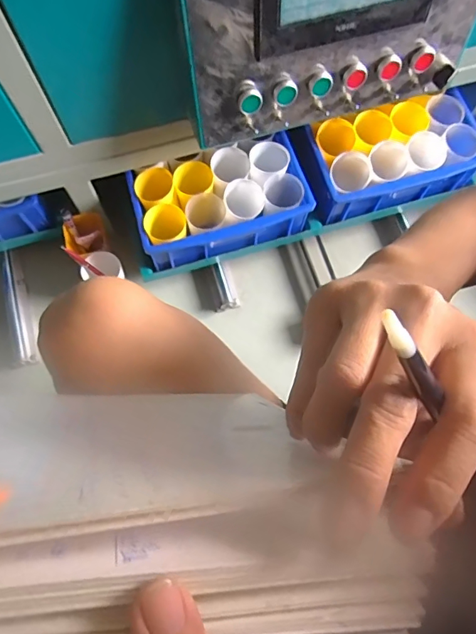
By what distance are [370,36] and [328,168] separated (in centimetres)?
22.2

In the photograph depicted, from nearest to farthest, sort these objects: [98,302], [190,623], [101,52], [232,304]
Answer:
[190,623]
[98,302]
[101,52]
[232,304]

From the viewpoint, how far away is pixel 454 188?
800 millimetres

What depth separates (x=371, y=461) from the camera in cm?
14.8

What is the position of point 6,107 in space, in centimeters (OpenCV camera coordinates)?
(-27.4, -24.9, 53.3)

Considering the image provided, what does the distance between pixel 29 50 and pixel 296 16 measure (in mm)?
284

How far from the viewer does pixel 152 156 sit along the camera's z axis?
68.5 centimetres

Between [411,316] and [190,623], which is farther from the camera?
[411,316]

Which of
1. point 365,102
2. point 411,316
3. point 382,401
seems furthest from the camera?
point 365,102

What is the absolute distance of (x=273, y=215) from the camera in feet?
2.286

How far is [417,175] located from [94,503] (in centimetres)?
73.3

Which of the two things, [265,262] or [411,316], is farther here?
[265,262]

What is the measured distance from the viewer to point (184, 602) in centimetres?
13.7

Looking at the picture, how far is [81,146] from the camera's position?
2.041 ft

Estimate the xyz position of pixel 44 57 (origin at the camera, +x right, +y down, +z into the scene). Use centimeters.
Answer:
(-21.0, -28.0, 48.7)

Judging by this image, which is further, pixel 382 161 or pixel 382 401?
pixel 382 161

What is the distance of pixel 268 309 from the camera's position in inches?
32.31

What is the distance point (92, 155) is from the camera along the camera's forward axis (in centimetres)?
64.3

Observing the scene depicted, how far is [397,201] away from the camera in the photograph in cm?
78.2

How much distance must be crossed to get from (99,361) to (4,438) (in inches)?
4.23

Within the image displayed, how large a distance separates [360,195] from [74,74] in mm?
440

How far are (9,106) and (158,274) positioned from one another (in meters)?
0.317

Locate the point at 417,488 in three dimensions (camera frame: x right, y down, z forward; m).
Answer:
(0.058, 0.055, 0.149)
